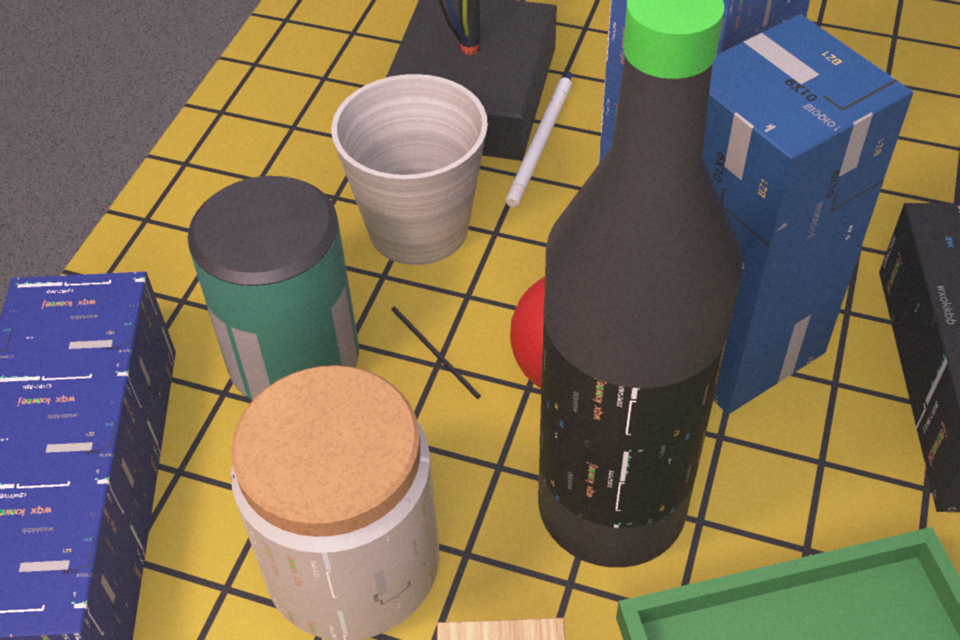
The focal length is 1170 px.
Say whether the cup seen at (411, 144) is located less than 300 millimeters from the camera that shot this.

No.

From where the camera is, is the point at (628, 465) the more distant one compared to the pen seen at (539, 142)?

No.

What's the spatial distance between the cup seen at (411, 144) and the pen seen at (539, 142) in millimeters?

91 millimeters.

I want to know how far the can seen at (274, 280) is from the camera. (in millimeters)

556 millimeters.

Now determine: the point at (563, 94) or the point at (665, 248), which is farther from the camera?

The point at (563, 94).

